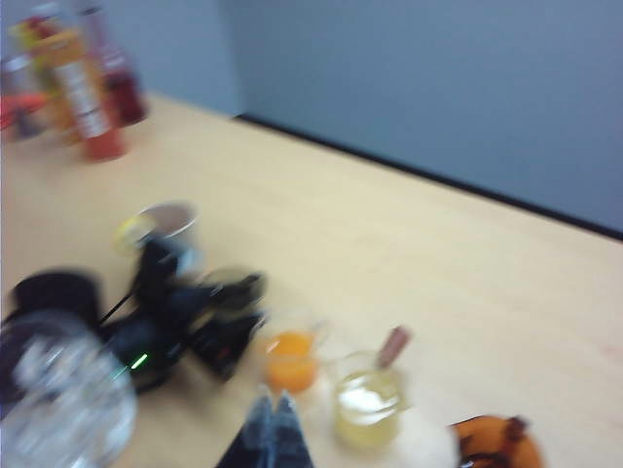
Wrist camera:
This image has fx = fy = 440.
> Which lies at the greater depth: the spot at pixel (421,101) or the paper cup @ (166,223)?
the spot at pixel (421,101)
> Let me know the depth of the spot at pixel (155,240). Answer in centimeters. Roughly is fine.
41 centimeters
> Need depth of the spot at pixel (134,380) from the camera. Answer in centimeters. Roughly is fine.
40 centimeters
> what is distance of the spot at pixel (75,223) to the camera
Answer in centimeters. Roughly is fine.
69 centimeters
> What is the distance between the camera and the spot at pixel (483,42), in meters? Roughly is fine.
1.55 meters
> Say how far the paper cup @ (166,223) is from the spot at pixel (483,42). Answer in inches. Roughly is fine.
56 inches
